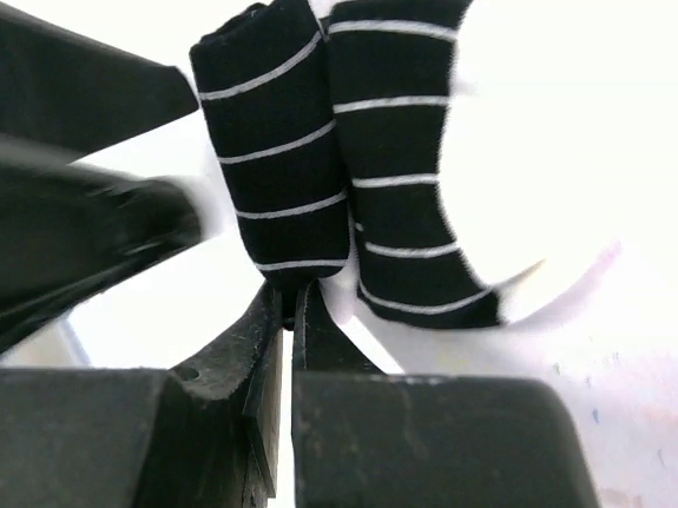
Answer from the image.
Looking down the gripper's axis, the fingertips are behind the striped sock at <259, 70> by 0.7 inches.
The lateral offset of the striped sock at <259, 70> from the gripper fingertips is 0.3 inches left.
